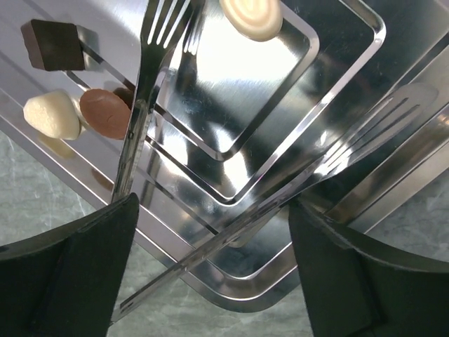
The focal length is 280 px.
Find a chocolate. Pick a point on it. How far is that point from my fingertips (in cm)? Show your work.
Where the fingertips would meet: pixel (212, 203), depth ≈ 14.9 cm
Chocolate: pixel (52, 42), depth ≈ 15.6 cm
Forward = object depth − fingertip depth = 15.6 − 14.9 = 0.7 cm
Right of the fingertips ≈ -9.3 cm
Down from the fingertips ≈ -9.1 cm
Straight-line distance = √(forward² + right² + down²) = √(0.7² + (-9.3)² + (-9.1)²) = 13.0 cm
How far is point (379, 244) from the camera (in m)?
0.086
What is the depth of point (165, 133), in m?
0.177
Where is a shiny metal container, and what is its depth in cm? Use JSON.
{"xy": [229, 138], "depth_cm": 16.8}
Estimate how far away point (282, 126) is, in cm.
15.8
